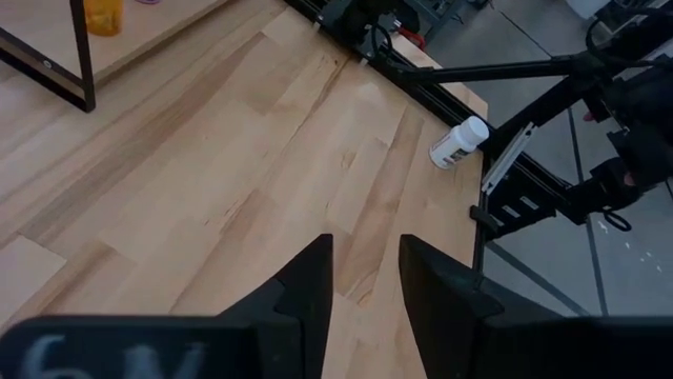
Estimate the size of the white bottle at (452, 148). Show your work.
Physical span ~ 10.3 cm
Opposite edges: (434, 164), (483, 122)
Span in pixels = sqrt((483 - 434)**2 + (164 - 122)**2) = 65 px
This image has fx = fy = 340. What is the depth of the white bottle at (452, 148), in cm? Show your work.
Distance from the camera = focal length * physical span / span in pixels = 340 * 10.3 / 65 = 53.9 cm
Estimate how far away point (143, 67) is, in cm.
40.9
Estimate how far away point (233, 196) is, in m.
0.389
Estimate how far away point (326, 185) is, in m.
0.460
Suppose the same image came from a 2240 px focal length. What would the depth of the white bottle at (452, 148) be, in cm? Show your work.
Distance from the camera = focal length * physical span / span in pixels = 2240 * 10.3 / 65 = 355.0 cm
